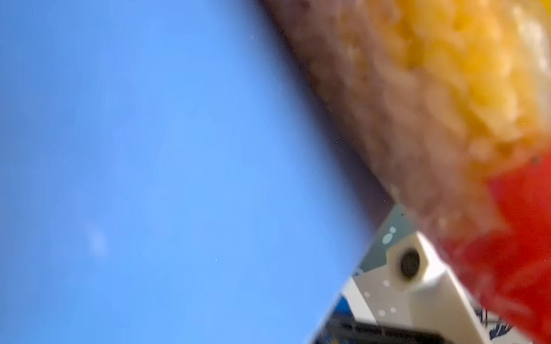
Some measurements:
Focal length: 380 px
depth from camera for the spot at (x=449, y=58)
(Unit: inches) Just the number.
2.6
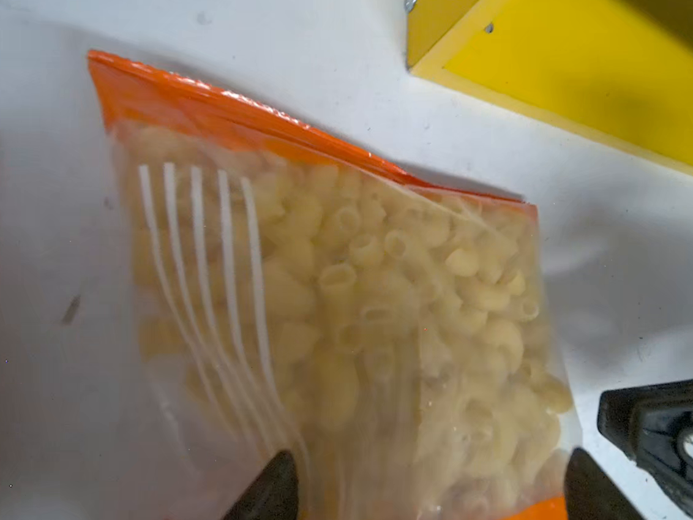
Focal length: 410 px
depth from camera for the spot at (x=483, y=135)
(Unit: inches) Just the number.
8.4
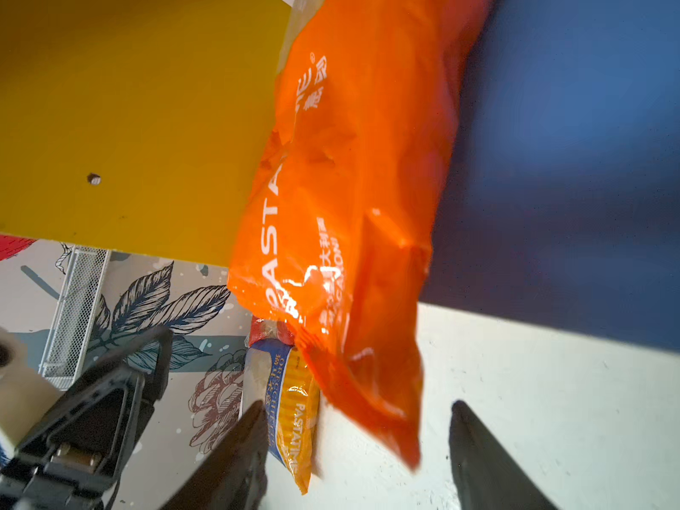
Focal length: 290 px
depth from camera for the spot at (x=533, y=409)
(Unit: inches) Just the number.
7.7
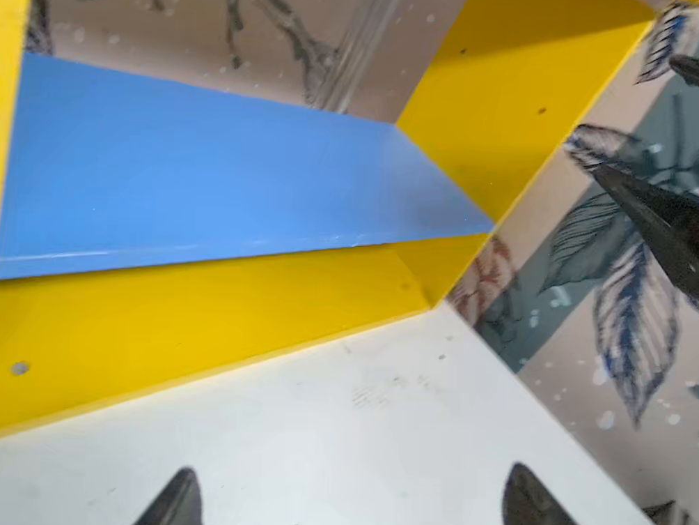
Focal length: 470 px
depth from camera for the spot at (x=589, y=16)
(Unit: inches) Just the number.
18.2
